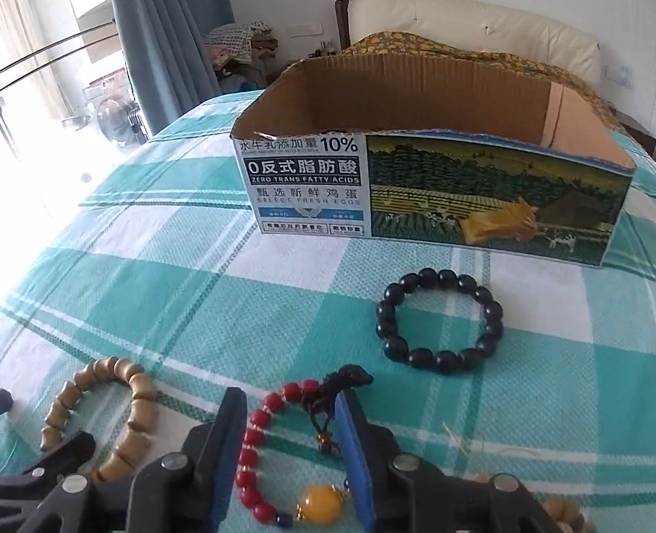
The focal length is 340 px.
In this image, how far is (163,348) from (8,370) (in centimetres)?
16.6

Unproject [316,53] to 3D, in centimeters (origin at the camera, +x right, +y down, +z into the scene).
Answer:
(-3.6, -152.6, 208.3)

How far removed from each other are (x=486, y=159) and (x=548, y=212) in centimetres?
5.9

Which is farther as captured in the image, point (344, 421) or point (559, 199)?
point (559, 199)

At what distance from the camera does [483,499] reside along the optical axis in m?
0.062

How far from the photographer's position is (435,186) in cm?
19.8

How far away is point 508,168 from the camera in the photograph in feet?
0.575

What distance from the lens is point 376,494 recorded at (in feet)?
0.213

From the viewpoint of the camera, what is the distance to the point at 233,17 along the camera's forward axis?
6.480 ft

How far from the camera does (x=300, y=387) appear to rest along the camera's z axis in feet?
0.519

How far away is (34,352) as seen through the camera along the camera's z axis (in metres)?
0.190

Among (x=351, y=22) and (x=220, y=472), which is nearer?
(x=220, y=472)

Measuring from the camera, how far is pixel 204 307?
0.209 metres

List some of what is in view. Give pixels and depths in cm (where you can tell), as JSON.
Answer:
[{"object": "red bead bracelet", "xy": [265, 455]}, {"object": "teal checked bedspread", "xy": [163, 278], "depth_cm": 23.3}, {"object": "black bead bracelet", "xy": [440, 320]}, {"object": "open cardboard box", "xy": [433, 190], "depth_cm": 20.1}]

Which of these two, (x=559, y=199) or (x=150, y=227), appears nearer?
(x=559, y=199)

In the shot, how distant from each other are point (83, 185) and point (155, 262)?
2864 millimetres

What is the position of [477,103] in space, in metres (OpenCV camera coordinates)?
(0.162, -0.176, 0.308)

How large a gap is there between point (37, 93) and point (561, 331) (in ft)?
10.771
